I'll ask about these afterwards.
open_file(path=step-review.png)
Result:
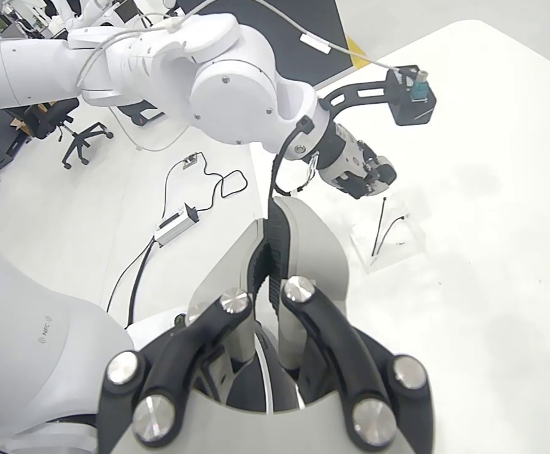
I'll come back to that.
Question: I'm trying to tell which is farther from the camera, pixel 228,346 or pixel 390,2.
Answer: pixel 390,2

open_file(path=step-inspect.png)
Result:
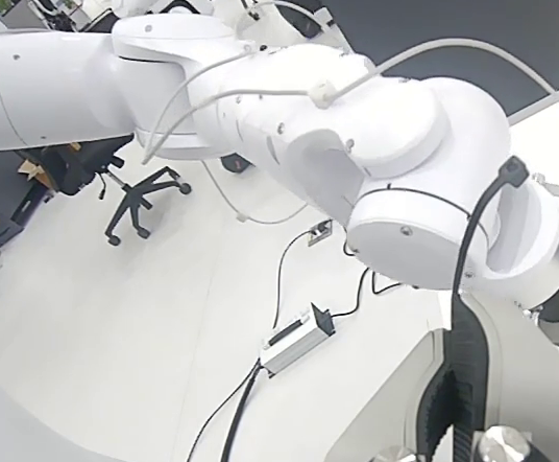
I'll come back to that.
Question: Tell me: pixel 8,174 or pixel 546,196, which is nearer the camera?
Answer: pixel 546,196

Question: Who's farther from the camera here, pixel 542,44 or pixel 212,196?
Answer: pixel 212,196

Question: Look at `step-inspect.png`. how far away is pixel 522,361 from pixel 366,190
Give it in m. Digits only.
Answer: 0.19

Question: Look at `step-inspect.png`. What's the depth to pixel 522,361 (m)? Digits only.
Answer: 0.09

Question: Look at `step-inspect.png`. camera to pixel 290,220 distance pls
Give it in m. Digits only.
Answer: 2.50

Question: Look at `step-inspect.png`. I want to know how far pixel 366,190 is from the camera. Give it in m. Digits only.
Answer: 0.27

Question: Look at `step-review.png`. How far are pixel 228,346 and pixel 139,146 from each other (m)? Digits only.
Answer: 2.83

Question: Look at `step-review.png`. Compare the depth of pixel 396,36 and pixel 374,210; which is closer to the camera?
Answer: pixel 374,210

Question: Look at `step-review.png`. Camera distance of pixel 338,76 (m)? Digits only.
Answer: 1.93

